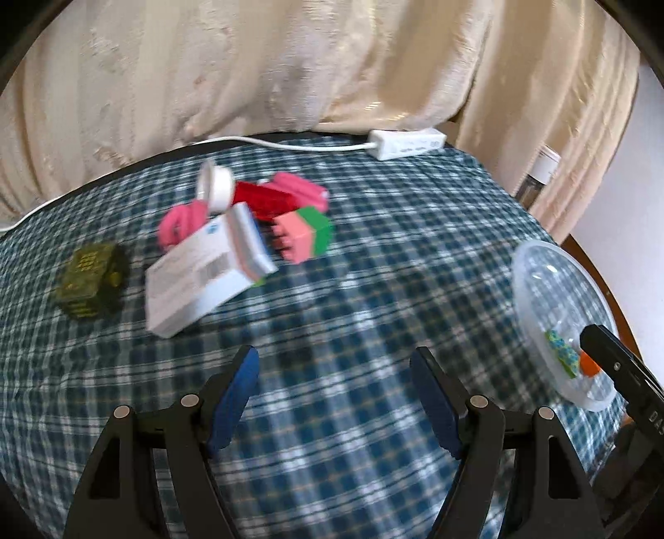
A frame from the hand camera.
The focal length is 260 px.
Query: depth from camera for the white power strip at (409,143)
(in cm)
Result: about 37.3 centimetres
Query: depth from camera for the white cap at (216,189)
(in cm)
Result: about 20.7 centimetres
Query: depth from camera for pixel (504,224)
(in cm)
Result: about 31.1 centimetres
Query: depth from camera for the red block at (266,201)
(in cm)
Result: about 22.9 centimetres
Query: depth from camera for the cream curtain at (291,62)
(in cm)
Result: about 24.0 centimetres
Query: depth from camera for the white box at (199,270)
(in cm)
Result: about 15.4 centimetres
